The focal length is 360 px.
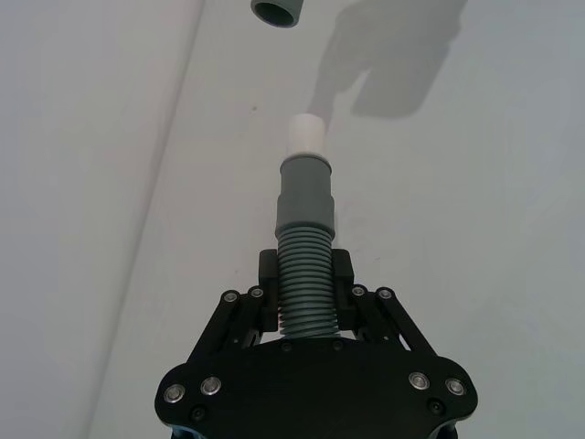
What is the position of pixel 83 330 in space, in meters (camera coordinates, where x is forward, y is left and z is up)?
(0.311, 0.181, -0.096)

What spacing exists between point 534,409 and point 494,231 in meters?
0.076

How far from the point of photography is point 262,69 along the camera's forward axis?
0.320m

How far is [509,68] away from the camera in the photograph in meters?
0.201

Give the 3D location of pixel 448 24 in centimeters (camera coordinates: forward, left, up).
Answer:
(23.4, -10.3, 12.9)

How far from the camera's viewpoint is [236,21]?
0.375 metres

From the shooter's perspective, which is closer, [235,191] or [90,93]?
[235,191]

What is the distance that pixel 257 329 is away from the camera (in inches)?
4.90

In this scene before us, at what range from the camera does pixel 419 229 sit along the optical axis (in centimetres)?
19.2

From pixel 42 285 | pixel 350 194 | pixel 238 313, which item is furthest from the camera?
pixel 42 285

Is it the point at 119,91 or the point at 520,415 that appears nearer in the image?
the point at 520,415

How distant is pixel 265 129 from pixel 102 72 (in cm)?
23.9

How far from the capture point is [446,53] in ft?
0.742

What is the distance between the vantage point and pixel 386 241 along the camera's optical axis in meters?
0.199

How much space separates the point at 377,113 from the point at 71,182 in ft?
1.008

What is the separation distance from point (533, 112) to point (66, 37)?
16.63 inches

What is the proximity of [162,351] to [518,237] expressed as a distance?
231 mm

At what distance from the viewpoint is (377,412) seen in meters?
0.082

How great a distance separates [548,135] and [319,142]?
0.384ft

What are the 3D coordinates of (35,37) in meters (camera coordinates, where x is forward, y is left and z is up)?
(0.342, 0.246, 0.177)

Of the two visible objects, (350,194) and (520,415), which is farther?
(350,194)

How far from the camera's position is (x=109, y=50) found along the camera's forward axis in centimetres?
40.6

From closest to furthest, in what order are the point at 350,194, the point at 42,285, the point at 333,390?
the point at 333,390 → the point at 350,194 → the point at 42,285
